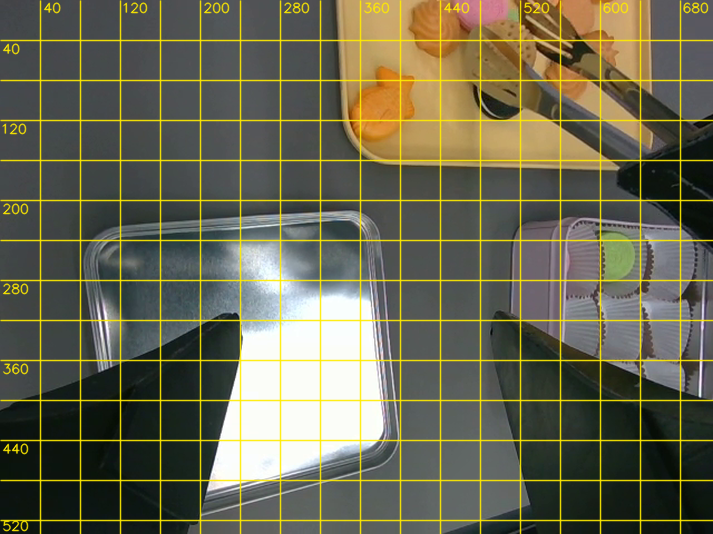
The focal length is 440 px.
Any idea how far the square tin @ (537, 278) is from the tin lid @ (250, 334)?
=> 0.221 m
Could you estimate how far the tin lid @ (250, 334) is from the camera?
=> 0.290 m
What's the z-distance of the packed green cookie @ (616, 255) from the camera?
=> 0.370 m
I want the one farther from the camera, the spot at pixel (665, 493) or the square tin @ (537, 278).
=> the square tin @ (537, 278)
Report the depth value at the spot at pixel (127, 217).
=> 0.263 m
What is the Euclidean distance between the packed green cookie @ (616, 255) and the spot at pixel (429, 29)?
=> 0.242 m
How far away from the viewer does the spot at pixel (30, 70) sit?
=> 0.244 m
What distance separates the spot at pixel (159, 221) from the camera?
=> 0.270 m
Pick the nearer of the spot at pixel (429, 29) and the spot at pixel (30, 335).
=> the spot at pixel (30, 335)
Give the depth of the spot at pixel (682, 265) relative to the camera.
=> 0.402 m
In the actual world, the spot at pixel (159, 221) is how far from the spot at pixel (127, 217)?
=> 0.018 m
